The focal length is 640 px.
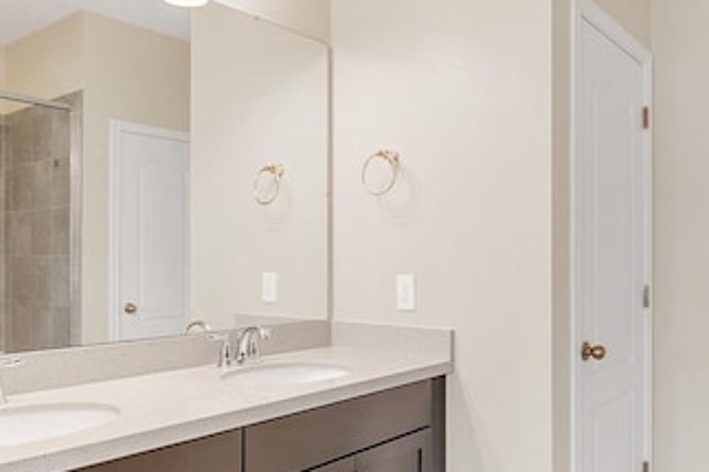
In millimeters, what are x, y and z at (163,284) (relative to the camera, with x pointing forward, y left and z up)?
(2044, 583, -154)

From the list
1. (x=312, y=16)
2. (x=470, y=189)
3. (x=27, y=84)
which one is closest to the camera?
(x=27, y=84)

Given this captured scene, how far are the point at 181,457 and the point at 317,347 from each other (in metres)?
1.07

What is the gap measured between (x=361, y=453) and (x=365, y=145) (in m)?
1.13

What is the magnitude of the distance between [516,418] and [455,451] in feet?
0.90

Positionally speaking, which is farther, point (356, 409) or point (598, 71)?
point (598, 71)

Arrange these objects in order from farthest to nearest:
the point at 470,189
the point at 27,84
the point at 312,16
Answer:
the point at 312,16, the point at 470,189, the point at 27,84

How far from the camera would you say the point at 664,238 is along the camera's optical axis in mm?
2706

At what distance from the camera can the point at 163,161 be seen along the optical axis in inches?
81.9

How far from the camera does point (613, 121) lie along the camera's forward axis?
240 cm

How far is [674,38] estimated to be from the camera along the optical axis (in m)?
2.71

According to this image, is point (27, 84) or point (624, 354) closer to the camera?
point (27, 84)

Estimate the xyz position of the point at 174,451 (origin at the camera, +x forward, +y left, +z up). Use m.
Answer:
(1.38, 0.38, -0.46)

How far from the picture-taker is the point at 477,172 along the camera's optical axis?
211 centimetres

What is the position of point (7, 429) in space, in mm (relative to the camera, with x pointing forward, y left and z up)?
(1532, 791, -448)

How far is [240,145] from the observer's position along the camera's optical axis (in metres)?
2.34

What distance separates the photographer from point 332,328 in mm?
2477

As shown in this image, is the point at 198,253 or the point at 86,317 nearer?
the point at 86,317

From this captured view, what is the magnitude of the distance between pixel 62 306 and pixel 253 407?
0.64 m

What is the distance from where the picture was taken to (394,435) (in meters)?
1.96

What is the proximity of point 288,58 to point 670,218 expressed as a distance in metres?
1.73

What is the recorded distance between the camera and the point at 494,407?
2.06 metres

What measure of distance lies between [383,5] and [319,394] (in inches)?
58.2
